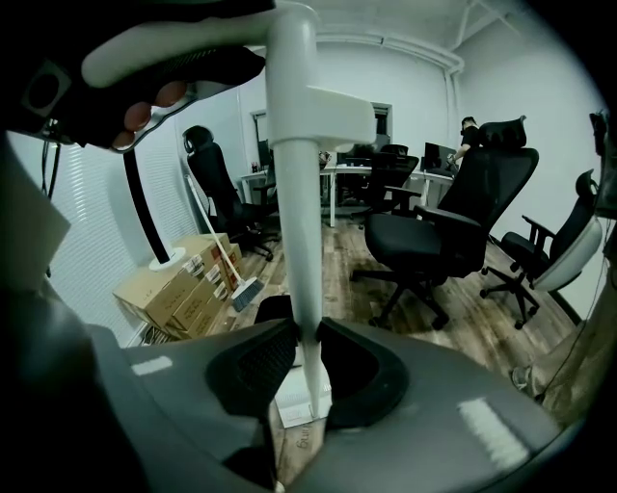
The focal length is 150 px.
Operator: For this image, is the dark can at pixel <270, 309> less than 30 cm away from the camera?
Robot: Nope.
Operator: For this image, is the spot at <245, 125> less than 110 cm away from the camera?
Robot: Nope.
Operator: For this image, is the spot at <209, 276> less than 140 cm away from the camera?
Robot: Yep.
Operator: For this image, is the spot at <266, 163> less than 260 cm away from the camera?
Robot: Yep.
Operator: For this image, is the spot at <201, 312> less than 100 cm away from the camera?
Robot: Yep.
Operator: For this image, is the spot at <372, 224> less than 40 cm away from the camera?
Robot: Nope.
